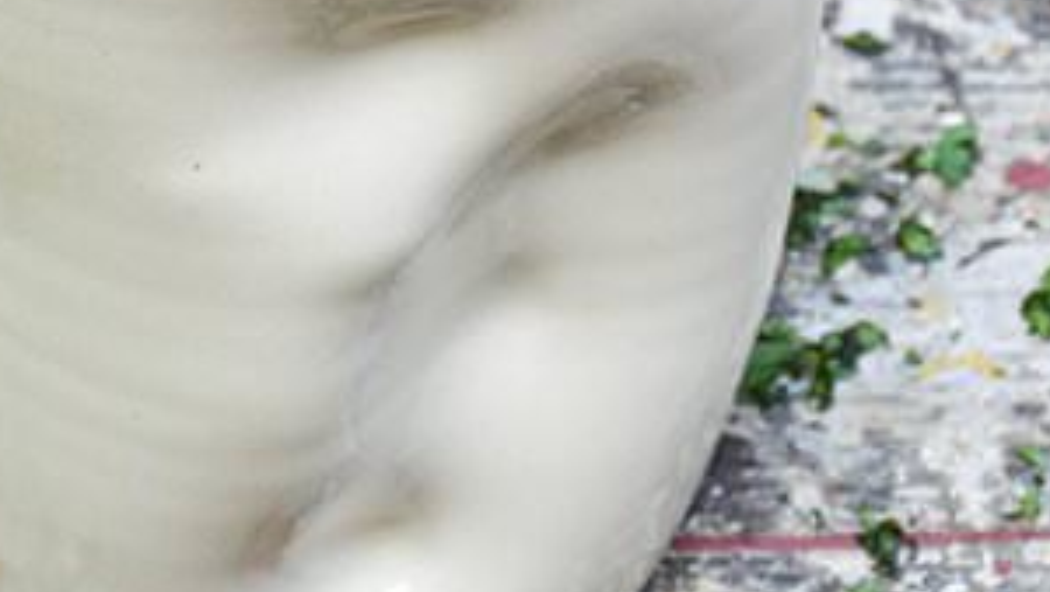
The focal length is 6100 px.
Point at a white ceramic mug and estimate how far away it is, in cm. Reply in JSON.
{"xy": [302, 138], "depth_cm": 50.2}
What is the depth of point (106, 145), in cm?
50.4
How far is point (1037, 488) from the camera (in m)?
0.566
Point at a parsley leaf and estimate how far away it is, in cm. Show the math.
Location: (806, 362)
Edges: (740, 383), (883, 338)
Span in pixels = √((883 − 740)² + (383 − 338)²) = 150 px
Real span ≈ 1.4 cm
Depth = focal length × real span ÷ span in pixels = 6100 × 1.4 ÷ 150 = 56.9 cm
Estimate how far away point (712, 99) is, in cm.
52.0
